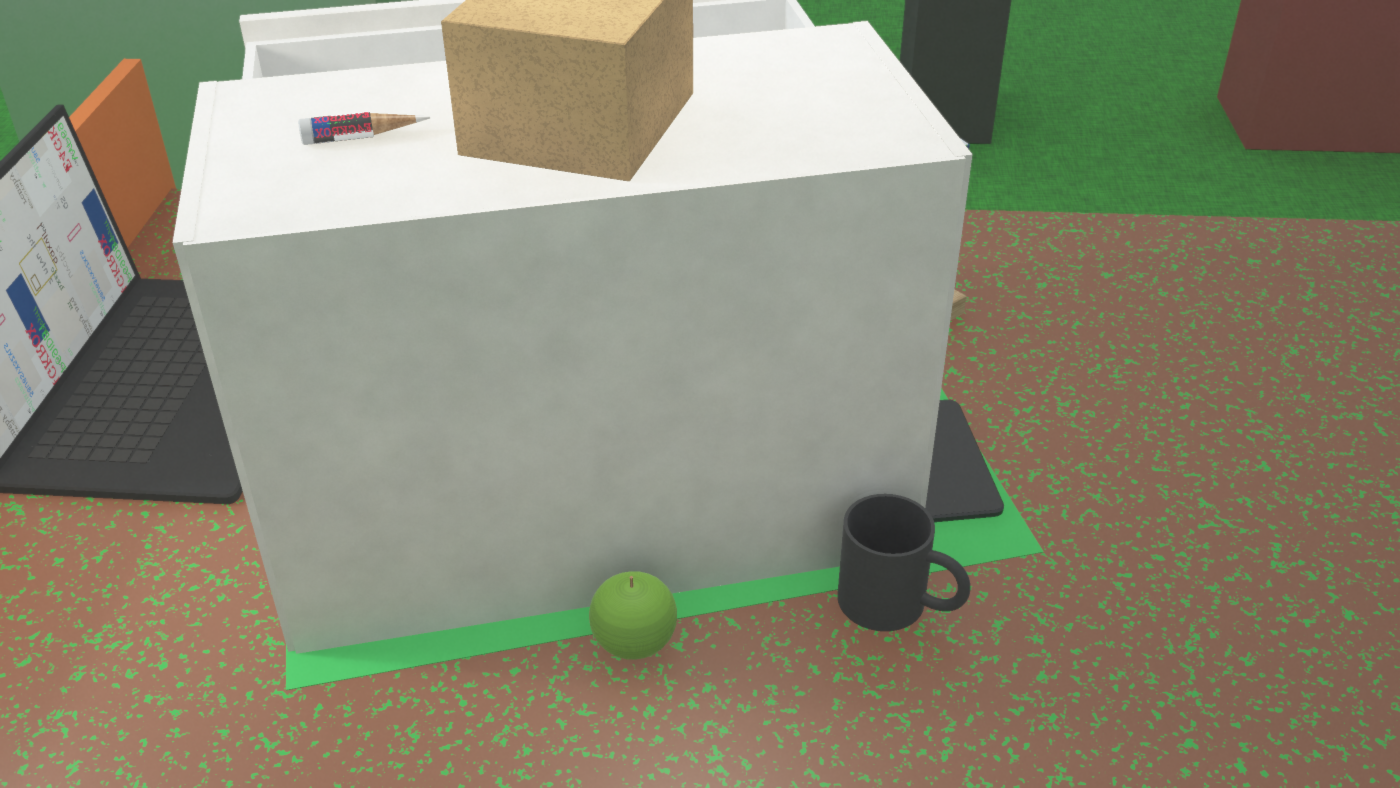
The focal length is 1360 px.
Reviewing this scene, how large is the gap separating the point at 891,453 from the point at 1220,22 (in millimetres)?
3171

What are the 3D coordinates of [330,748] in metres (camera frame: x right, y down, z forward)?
(-0.272, 0.261, 1.002)

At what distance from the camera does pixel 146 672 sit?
1.059m

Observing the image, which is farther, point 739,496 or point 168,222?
point 168,222

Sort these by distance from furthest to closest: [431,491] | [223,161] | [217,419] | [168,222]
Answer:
[168,222] > [217,419] > [431,491] > [223,161]

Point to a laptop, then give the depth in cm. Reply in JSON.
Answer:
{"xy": [95, 347], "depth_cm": 137.9}

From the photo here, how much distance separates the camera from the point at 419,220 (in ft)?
2.840

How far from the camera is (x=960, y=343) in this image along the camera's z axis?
55.10 inches

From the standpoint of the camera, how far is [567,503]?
1.038 m

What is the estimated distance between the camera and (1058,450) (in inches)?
49.81

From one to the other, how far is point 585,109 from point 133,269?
799 millimetres

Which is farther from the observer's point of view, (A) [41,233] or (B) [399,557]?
(A) [41,233]

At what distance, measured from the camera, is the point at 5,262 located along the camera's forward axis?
4.112 feet

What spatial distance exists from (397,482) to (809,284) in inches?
13.02

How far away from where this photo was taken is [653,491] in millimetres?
1049

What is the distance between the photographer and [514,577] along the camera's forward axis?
3.521 feet

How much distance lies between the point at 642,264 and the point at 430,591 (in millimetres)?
329

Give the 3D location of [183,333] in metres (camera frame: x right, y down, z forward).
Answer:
(-0.530, -0.062, 1.396)

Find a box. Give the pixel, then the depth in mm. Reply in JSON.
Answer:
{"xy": [568, 80], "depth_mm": 869}
